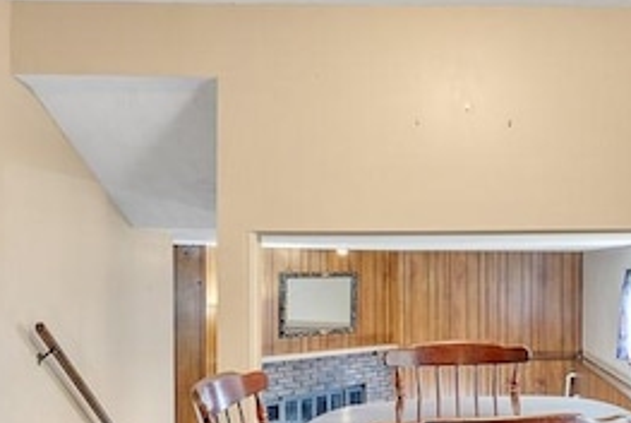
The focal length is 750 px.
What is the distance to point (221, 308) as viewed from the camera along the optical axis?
3437mm

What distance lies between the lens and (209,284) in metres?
7.63

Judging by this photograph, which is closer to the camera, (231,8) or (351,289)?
(231,8)

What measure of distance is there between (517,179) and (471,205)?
0.24 metres

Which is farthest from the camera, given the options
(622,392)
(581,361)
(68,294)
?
(581,361)

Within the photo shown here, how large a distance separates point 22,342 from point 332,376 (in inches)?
173

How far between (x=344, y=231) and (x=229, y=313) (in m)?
0.62

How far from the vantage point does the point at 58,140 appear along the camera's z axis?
4141 millimetres

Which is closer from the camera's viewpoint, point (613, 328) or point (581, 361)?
point (613, 328)

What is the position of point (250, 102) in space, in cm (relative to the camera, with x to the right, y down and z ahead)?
(-26, -48, 355)

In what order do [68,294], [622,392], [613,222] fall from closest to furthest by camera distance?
[613,222]
[68,294]
[622,392]

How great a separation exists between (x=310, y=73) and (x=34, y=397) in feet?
6.62

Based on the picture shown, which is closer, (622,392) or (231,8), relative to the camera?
(231,8)

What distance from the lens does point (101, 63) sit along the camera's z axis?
3666 millimetres

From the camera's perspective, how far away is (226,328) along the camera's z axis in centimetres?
343

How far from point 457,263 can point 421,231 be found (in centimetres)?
459

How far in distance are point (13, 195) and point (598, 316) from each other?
4.93m

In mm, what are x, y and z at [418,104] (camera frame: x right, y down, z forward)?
(481, -480, 3440)

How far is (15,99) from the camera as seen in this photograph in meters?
3.76

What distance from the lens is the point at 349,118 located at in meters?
3.48

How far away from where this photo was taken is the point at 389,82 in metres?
3.46

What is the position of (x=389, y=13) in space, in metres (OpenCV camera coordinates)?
(0.36, -0.89, 3.48)

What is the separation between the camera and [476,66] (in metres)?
3.41
